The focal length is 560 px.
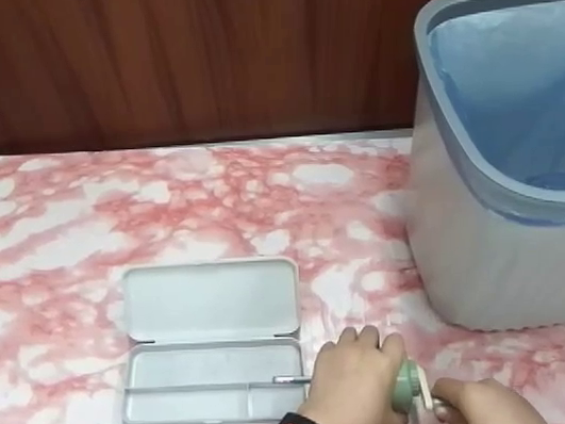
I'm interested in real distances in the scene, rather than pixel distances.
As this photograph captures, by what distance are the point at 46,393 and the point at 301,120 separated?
50.6cm

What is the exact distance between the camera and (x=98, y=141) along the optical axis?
0.86 meters

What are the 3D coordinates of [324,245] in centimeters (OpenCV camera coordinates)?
(5.3, 4.2, 73.4)

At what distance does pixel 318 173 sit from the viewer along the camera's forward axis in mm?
798

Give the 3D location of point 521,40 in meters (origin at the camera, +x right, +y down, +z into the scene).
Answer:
(0.230, -0.167, 0.554)

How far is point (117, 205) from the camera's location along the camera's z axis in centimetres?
78.2

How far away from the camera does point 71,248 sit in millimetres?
743

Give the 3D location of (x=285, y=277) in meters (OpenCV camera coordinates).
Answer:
(0.003, 0.074, 0.647)

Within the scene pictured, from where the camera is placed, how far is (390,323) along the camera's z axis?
26.31 inches

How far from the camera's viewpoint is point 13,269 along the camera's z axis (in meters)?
0.73

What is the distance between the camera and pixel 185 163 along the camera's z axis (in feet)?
2.68

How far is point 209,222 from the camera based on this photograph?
0.76 m

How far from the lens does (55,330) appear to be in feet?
2.23

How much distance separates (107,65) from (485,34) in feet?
1.55
